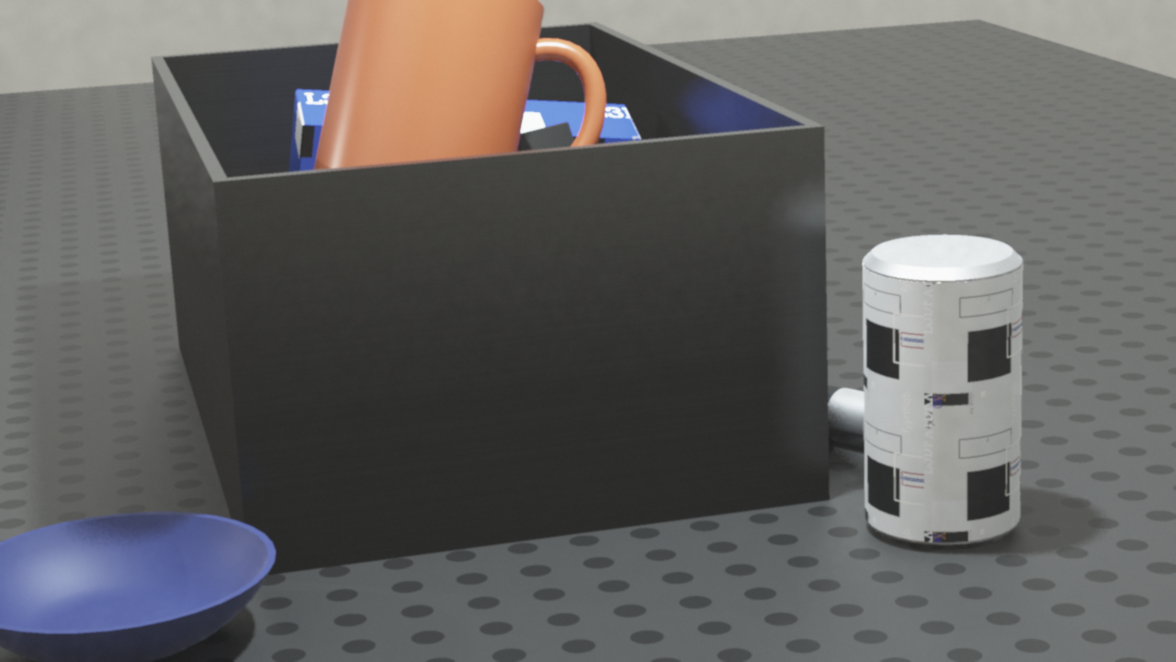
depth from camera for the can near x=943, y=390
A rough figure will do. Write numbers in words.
eighty-nine centimetres
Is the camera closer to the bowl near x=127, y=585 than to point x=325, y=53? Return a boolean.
true
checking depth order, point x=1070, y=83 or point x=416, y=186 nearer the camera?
point x=416, y=186
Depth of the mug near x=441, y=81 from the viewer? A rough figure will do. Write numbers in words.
ninety-five centimetres
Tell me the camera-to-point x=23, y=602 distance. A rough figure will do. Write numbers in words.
eighty-eight centimetres
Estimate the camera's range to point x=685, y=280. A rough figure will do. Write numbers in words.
ninety-four centimetres
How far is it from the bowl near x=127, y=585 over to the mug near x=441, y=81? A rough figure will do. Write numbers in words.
twenty-five centimetres
